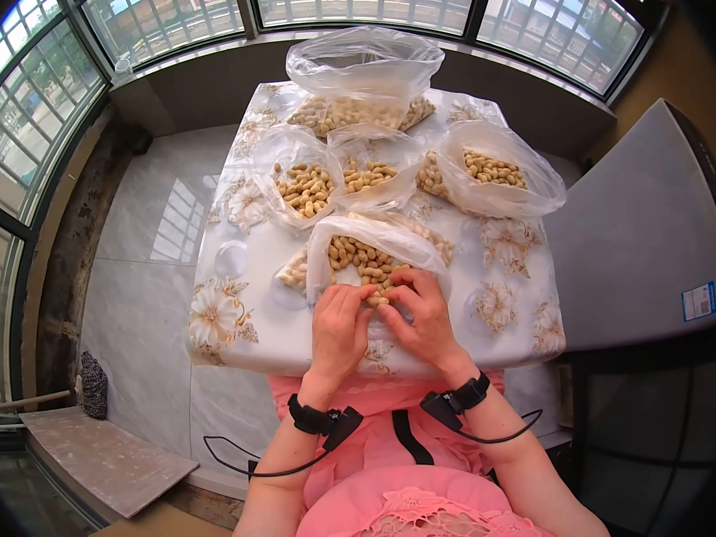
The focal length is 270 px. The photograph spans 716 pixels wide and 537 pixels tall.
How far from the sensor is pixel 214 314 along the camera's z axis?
15.06 inches

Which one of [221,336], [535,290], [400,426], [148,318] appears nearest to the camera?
[221,336]

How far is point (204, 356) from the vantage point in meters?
0.374

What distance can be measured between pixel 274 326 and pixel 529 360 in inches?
16.82

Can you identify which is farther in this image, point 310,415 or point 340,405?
point 340,405

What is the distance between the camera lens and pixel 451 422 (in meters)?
0.333

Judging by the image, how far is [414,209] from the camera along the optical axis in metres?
0.438

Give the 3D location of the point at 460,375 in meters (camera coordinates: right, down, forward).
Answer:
(0.138, 0.143, 0.328)

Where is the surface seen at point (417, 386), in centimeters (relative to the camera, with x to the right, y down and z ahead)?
(11.0, 21.8, 46.7)

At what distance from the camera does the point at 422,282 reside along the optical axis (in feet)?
1.158

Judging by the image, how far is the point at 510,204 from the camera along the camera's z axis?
37.1 centimetres

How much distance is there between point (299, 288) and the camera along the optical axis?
15.50 inches

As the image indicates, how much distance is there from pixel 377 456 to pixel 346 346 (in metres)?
0.215

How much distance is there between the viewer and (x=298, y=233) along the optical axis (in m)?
0.407

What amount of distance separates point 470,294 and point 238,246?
37.8cm

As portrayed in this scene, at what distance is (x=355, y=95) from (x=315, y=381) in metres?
0.421

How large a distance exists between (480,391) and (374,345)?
0.538 ft

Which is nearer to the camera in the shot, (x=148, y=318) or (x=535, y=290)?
(x=535, y=290)

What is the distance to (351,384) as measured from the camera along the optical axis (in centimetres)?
44.8

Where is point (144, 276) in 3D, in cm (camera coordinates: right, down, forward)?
(-93.3, 3.9, 93.7)

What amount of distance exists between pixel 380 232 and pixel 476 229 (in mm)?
200

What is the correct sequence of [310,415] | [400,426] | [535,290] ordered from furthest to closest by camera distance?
1. [400,426]
2. [535,290]
3. [310,415]
